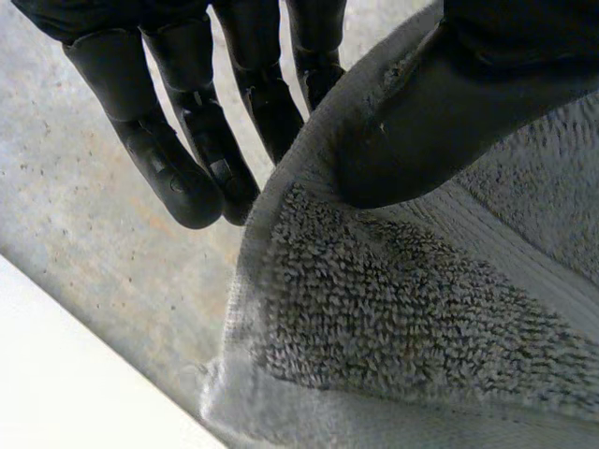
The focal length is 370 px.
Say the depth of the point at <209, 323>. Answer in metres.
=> It's 0.678 m away.
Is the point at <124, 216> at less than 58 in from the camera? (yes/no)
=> yes
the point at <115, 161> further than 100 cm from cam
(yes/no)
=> no
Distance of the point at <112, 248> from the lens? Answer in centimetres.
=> 70.3 cm or so.
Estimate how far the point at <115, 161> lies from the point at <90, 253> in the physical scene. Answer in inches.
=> ~7.6 in
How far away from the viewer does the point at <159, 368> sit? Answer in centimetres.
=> Roughly 72.2 cm from the viewpoint.
